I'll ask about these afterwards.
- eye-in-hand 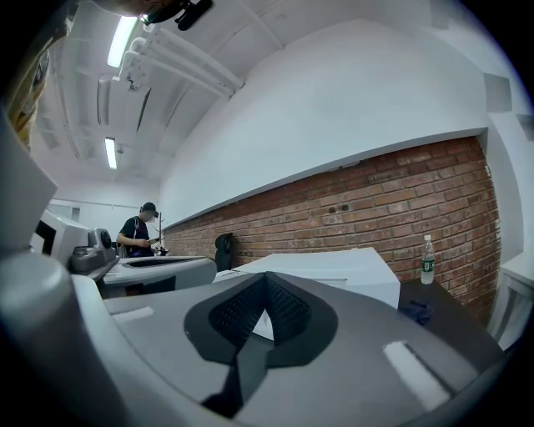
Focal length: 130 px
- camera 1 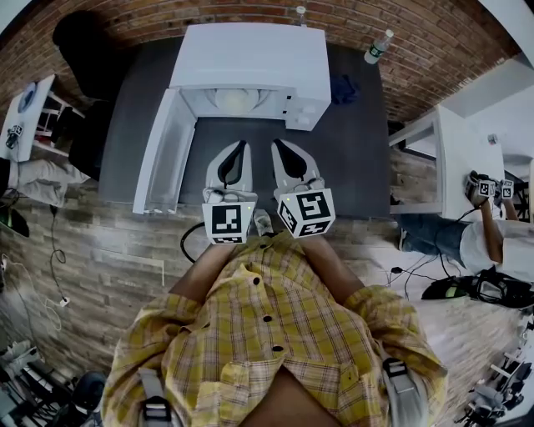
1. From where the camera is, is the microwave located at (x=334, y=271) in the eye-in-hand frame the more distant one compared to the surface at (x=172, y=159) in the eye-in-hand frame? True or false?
false
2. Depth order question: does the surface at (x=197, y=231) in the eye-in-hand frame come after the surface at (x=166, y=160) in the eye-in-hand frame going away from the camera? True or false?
false
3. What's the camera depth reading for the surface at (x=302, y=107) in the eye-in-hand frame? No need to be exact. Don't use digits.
sixty-seven centimetres
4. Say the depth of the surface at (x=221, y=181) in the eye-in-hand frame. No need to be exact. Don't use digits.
one hundred thirteen centimetres
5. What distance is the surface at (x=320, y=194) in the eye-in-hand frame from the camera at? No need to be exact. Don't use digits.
seventy-three centimetres
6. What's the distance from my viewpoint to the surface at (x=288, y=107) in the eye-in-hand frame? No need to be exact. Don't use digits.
seventy-three centimetres
